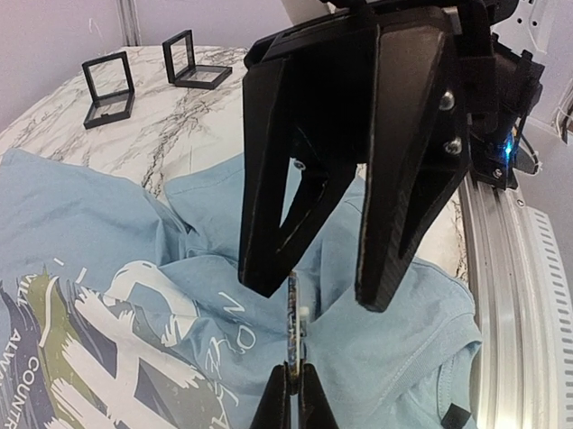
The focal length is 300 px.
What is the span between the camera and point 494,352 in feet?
0.596

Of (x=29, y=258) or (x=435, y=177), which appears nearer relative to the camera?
(x=435, y=177)

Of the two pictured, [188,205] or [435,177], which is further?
[188,205]

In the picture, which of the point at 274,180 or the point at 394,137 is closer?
the point at 394,137

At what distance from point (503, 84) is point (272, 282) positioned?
35.4 cm

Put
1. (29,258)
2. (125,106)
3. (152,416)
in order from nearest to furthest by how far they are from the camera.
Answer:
(152,416) → (29,258) → (125,106)

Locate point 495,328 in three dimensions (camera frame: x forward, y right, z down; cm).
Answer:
(19.5, 17.0, 9.2)

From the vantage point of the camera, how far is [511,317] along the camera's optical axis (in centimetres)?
20.0

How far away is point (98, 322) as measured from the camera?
7.28 inches

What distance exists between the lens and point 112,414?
144mm

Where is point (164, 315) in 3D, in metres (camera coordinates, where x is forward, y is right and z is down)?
(0.189, -0.083, 0.069)

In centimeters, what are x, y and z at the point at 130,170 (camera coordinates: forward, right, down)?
(29.5, -16.7, -4.7)

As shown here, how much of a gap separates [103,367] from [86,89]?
0.488 m

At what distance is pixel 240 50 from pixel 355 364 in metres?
0.561

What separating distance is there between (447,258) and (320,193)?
0.175 m

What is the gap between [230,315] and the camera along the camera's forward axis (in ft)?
0.606

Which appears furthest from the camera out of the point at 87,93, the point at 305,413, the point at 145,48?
the point at 145,48

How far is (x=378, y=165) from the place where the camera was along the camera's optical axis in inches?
2.77

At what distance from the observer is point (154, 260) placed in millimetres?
223

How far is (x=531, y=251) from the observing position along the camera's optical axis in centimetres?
24.5

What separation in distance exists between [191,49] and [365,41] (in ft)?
1.470

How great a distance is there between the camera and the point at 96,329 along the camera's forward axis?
18.1 centimetres

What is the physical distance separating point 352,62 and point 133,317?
20.5cm
